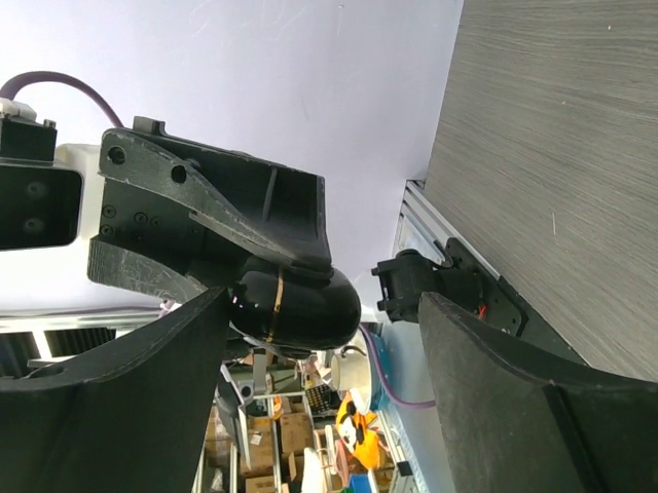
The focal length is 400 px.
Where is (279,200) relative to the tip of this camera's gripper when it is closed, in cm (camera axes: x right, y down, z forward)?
(-2.2, -4.0, 4.6)

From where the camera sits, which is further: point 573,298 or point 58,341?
point 58,341

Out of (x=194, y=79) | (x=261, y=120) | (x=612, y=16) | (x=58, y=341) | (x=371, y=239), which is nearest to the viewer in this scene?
(x=612, y=16)

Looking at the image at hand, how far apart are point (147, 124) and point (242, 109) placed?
502 millimetres

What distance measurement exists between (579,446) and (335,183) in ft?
2.409

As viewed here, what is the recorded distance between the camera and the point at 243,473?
3494mm

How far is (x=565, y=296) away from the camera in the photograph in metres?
0.414

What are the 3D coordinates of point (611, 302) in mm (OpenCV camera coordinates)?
(256, 52, 363)

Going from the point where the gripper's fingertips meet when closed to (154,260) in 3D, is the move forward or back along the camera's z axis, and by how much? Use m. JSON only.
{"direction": "forward", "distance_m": 0.034}

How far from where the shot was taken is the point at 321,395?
396.5 centimetres

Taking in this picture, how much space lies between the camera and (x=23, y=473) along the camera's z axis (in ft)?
0.176

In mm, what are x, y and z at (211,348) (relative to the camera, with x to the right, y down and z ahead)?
(-36, 31, 123)

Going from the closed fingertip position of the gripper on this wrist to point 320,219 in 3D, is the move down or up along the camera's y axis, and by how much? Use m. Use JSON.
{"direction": "up", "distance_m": 0.030}

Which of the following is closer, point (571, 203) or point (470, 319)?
point (470, 319)

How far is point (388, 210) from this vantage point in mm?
829

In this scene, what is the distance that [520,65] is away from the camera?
1.560 ft

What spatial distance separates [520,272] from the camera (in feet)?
1.586

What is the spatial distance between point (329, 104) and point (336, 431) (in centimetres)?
358.1

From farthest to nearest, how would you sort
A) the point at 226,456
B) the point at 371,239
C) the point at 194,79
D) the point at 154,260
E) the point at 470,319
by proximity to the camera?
the point at 226,456, the point at 371,239, the point at 194,79, the point at 154,260, the point at 470,319

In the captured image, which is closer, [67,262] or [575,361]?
[575,361]

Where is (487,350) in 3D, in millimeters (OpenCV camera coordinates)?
(33, 22, 84)

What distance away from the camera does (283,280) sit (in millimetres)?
130

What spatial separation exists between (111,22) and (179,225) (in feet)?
1.760

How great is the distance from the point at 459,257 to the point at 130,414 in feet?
1.888

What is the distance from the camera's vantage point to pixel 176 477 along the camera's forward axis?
9.6 centimetres

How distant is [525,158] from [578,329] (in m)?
0.201

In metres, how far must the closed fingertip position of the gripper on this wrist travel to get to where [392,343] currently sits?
0.771
